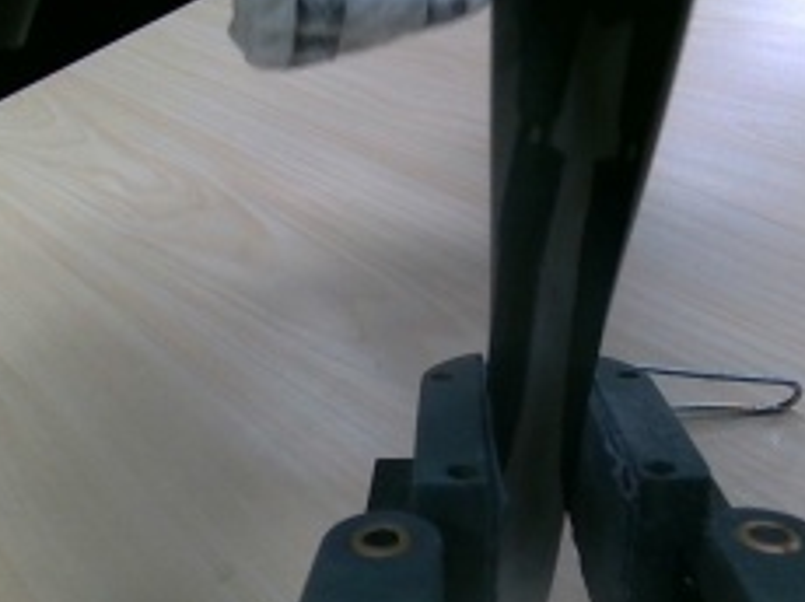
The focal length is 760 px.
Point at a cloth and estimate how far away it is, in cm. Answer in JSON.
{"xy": [323, 5], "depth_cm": 20.3}
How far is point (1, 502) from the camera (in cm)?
25.1
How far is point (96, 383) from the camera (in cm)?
28.2
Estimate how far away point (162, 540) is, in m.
0.230
